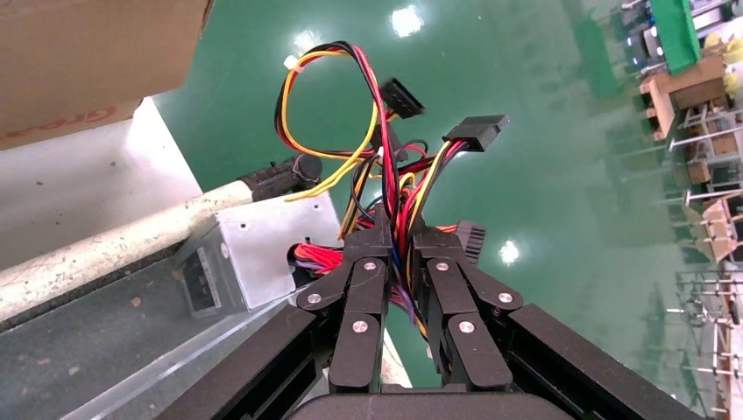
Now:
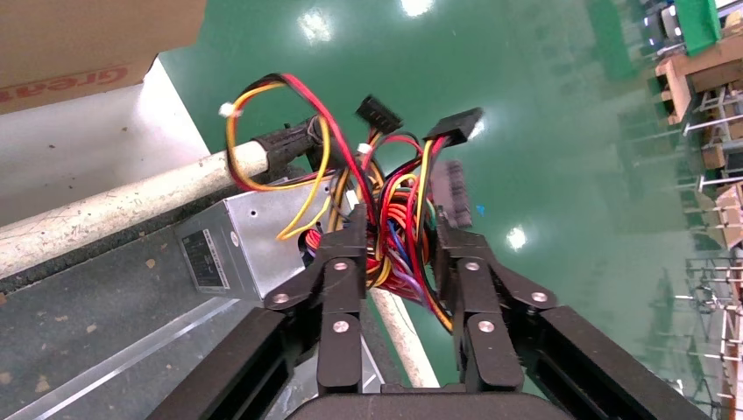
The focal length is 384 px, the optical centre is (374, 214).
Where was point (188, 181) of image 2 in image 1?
[174, 224]
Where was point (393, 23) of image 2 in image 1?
[384, 46]
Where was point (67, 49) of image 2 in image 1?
[56, 99]
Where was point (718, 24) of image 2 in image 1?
[698, 44]
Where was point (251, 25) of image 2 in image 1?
[243, 49]
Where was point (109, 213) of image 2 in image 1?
[93, 259]
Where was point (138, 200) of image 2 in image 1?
[124, 245]
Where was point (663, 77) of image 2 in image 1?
[647, 95]
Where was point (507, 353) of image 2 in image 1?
on the gripper
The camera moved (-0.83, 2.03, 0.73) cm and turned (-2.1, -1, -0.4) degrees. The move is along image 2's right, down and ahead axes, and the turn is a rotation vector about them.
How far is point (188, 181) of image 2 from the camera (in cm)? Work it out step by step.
Match in image 1: (174, 224)
Lens distortion: small
Without the rotation = (174, 224) rotated by (2.1, 1, 0.4) degrees = (182, 209)
Disparity in y = 209 - 181 = 28 px
Pixels from centre = 209 - 214 = -5 px
Depth = (focal length * move down - pixels from centre * move ahead) / disparity = (384 * 2.03 - (-5) * 0.73) / 28 = (779.52 - (-3.65)) / 28 = 783.17 / 28 = 28.0 cm
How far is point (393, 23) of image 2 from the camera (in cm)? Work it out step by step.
Match in image 1: (384, 46)
Lens distortion: small
Without the rotation = (384, 46) rotated by (2.1, 1, 0.4) degrees = (392, 29)
Disparity in y = 29 - 23 = 6 px, too small to triangulate
Depth by eye ≈ 177.1 cm
